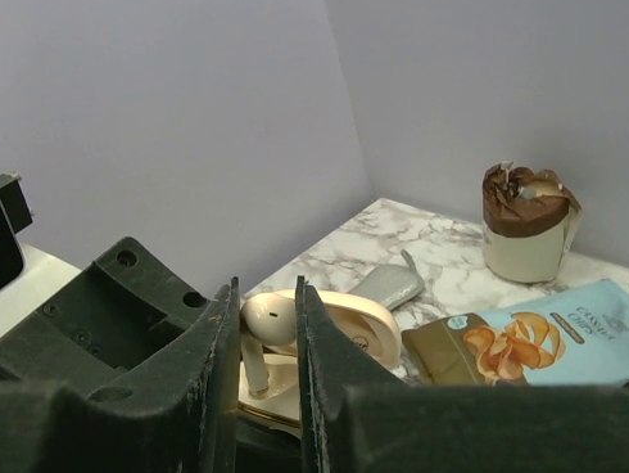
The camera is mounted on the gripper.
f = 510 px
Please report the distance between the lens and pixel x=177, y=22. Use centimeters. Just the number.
71.8
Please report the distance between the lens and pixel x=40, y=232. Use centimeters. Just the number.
67.1
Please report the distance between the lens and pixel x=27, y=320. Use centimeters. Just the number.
17.0
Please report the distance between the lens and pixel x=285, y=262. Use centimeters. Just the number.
96.9
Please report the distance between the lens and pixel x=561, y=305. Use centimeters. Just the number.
63.2
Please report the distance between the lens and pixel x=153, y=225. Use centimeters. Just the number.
77.7
